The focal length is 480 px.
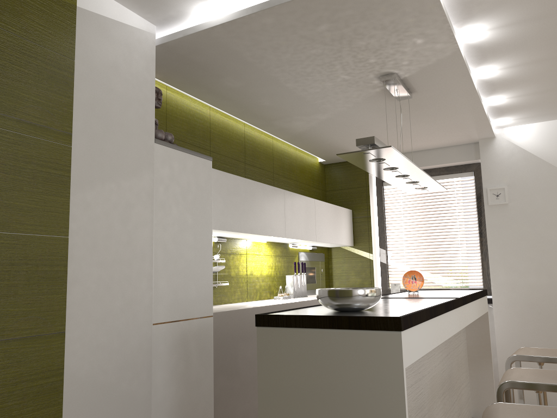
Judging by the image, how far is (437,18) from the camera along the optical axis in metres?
2.63

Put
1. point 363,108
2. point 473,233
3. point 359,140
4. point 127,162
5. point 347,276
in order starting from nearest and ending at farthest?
point 127,162 → point 359,140 → point 363,108 → point 473,233 → point 347,276

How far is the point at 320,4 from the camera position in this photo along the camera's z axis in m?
2.46

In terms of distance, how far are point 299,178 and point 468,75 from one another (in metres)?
2.33

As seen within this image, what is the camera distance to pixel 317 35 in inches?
109

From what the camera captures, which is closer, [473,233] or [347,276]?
[473,233]

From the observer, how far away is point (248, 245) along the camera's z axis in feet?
14.2

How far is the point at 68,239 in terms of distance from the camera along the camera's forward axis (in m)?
2.15

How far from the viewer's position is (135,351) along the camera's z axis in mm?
2438

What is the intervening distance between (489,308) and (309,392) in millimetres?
3585

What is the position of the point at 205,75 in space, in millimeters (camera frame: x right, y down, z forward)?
(-498, -908, 3281)

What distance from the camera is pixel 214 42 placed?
9.28ft

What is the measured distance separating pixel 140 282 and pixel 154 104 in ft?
3.26

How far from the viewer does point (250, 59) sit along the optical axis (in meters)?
3.06

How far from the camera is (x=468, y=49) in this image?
10.4ft

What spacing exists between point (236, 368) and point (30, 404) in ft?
4.88

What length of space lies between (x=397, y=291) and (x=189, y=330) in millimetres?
3218

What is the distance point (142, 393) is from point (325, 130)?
296 cm

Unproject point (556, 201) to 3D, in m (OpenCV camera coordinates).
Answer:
(2.69, -0.08, 4.66)

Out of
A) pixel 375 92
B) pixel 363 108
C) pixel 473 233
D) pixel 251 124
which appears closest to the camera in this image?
pixel 375 92

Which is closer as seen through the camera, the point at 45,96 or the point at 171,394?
the point at 45,96

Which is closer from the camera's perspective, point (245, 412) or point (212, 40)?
point (212, 40)

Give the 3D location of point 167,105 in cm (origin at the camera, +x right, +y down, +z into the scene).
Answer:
(-81, -76, 353)
